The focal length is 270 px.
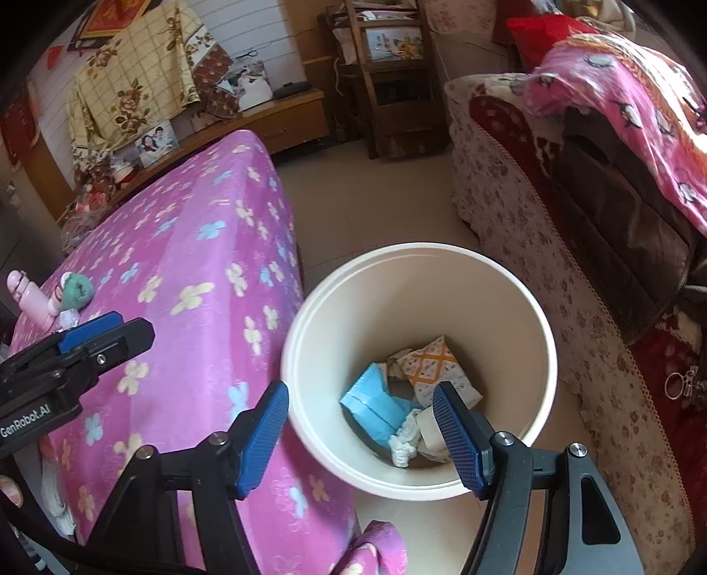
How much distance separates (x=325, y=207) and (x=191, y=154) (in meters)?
0.84

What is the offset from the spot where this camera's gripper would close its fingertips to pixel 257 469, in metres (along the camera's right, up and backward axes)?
(-0.034, -0.016, 0.054)

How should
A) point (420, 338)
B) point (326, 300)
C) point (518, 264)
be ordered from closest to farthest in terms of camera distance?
point (326, 300)
point (420, 338)
point (518, 264)

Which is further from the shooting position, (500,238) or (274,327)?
(500,238)

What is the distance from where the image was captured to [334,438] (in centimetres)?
26.0

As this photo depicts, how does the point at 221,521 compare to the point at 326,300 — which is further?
the point at 326,300

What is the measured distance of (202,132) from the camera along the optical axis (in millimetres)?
1060

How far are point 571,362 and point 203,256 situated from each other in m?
0.64

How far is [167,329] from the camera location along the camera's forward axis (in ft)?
0.62

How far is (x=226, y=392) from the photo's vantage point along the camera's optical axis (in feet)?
0.56

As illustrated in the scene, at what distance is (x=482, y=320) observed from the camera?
319 millimetres

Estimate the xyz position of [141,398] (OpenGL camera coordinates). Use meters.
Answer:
(-0.170, -0.068, -0.155)

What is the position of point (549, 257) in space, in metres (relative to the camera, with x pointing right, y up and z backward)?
(0.353, 0.101, -0.402)

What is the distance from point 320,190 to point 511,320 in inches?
41.88

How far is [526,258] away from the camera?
494mm

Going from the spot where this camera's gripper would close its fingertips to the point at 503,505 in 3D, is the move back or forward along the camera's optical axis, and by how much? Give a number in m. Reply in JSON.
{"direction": "back", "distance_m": 0.083}

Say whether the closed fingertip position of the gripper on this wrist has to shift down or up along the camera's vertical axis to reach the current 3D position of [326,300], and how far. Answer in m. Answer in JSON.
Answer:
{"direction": "up", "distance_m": 0.049}

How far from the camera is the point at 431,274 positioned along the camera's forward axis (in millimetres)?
318

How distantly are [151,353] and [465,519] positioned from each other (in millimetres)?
581

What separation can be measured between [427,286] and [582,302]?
28.3cm

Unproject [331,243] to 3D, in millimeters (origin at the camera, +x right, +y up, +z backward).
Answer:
(-89, 232, -892)

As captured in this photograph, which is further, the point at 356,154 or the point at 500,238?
the point at 356,154

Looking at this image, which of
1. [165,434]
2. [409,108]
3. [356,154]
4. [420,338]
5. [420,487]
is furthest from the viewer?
[356,154]

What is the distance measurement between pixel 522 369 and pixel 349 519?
11.11 inches

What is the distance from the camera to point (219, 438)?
73mm

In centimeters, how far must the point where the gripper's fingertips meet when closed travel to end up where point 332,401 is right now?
22.8

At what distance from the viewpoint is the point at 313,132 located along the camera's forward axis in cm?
115.2
